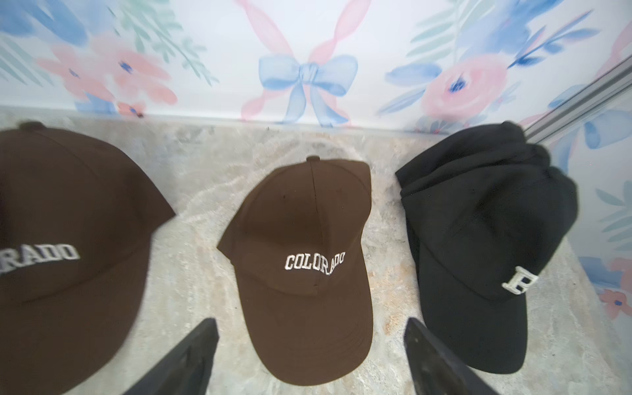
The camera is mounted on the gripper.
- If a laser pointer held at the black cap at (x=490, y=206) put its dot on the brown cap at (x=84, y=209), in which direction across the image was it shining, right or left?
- Left
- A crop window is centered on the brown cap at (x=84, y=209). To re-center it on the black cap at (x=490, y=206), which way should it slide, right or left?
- Right
